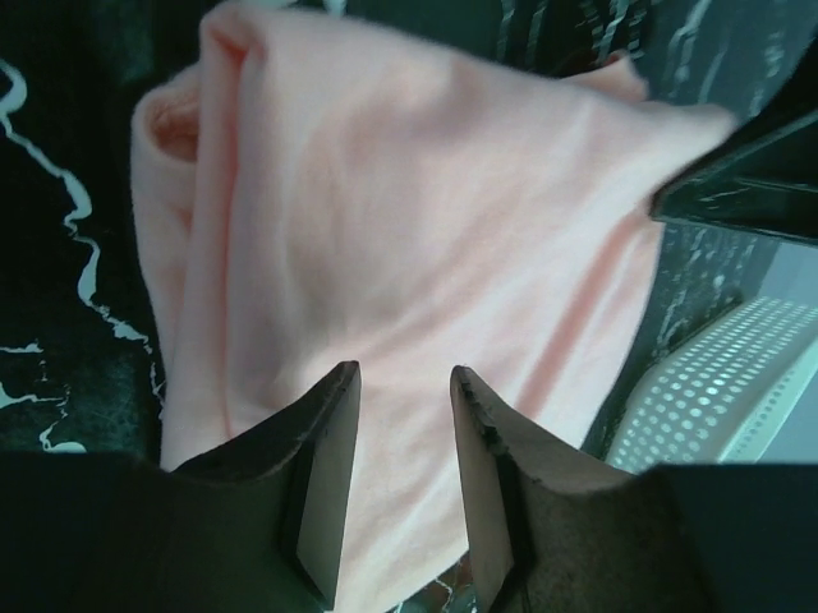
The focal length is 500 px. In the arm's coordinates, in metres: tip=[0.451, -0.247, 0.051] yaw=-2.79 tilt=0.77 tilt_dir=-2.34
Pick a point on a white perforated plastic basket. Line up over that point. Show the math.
White perforated plastic basket: at (713, 402)
Going straight down, the gripper lands at: (359, 341)
Gap right in the image ≈ 0.301 m
Gap up in the image ≈ -0.171 m
Image right, in the arm's axes = (cos(yaw), sin(yaw)) = (cos(-2.79), sin(-2.79)) = (-0.939, -0.344)
Image up, in the arm's axes = (-sin(yaw), cos(yaw)) = (0.344, -0.939)
Move = gap right × image right + gap up × image up = 0.301 × (-0.939, -0.344) + (-0.171) × (0.344, -0.939) = (-0.341, 0.057) m
Goal = tip + move = (0.451, -0.247) + (-0.341, 0.057) = (0.110, -0.190) m
Length of the move = √((-0.341)² + 0.057²) = 0.346 m
Lined up already (within 0.02 m)? 0.346 ≥ 0.02, so no
